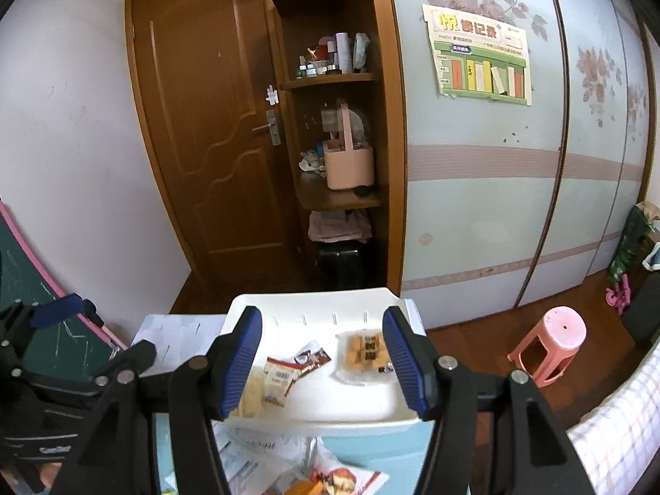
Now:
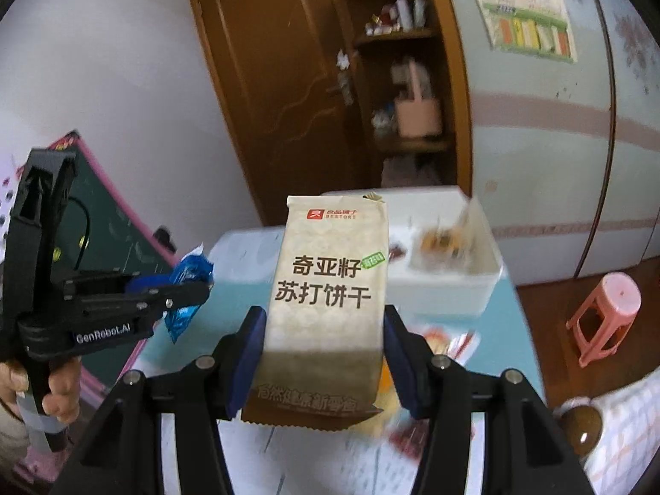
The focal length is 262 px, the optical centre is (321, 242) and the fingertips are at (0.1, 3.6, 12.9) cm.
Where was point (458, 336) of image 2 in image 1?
[363, 476]
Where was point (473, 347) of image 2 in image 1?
[377, 486]
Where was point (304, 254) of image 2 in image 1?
out of view
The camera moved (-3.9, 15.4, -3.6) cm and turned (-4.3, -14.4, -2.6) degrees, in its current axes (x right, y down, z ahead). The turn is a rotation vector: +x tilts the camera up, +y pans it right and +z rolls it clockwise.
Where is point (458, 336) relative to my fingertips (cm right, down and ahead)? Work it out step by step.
Match in image 1: (363, 476)
Lens distortion: too large to triangulate
Depth ≈ 23.7 cm
Right of the camera ≈ 14.5 cm
Down from the camera ≈ 9.9 cm
Offset = (right, down, depth) − fingertips = (14.5, 9.9, 23.7) − (0.1, 3.6, 12.9) = (14.4, 6.3, 10.8) cm
Between the fingers? no
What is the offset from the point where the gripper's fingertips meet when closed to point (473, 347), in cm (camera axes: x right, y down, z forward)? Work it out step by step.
Match in image 1: (377, 486)
Lens distortion: too large to triangulate
Depth ≈ 23.2 cm
Right of the camera ≈ 16.4 cm
Down from the camera ≈ 11.4 cm
Offset = (right, down, depth) − fingertips = (16.4, 11.4, 23.2) − (0.1, 3.6, 12.9) = (16.3, 7.8, 10.3) cm
Between the fingers? no
